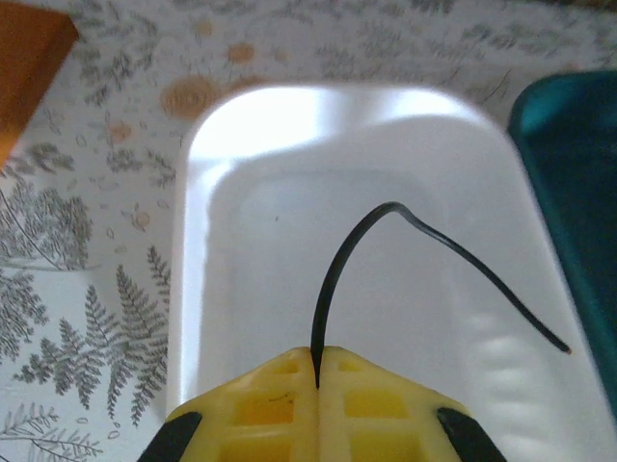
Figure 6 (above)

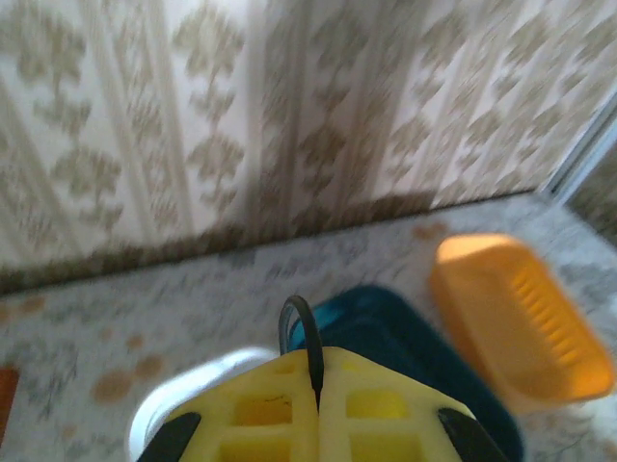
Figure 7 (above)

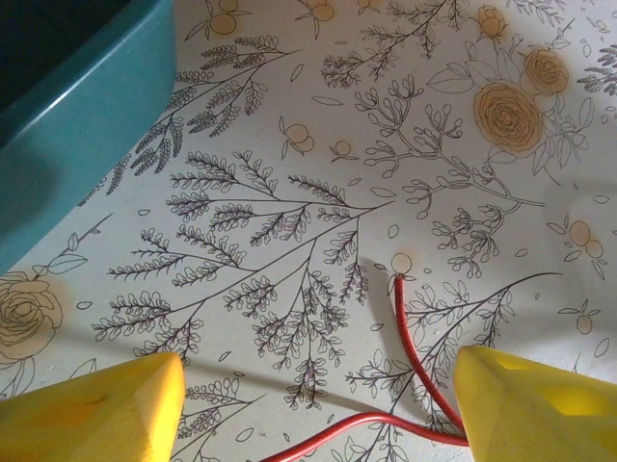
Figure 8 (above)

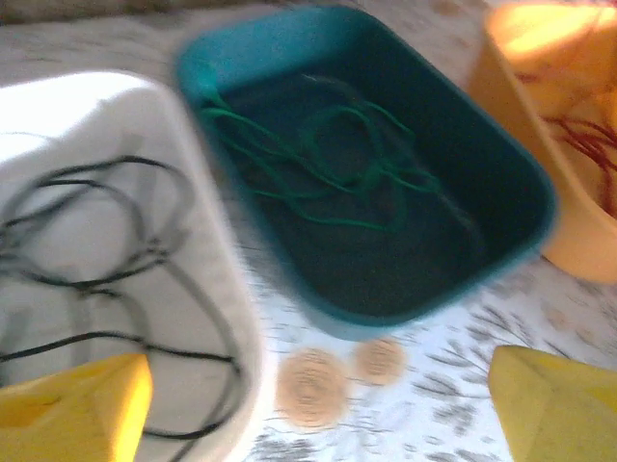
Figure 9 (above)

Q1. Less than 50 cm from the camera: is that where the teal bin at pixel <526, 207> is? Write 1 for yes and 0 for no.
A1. 1

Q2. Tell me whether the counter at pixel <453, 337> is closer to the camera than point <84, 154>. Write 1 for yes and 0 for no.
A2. 1

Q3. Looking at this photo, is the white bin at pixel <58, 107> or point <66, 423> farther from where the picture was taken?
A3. the white bin at pixel <58, 107>

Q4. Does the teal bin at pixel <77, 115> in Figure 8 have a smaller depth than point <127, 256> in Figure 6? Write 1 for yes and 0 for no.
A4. 1

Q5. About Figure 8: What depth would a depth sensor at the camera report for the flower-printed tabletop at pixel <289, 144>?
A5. roughly 15.7 cm

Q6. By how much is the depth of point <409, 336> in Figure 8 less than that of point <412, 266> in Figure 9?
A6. 9.7 cm

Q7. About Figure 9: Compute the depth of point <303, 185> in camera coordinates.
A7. roughly 27.3 cm

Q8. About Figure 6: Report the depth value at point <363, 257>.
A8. roughly 22.1 cm

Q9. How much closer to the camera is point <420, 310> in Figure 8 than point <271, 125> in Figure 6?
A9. 5.2 cm

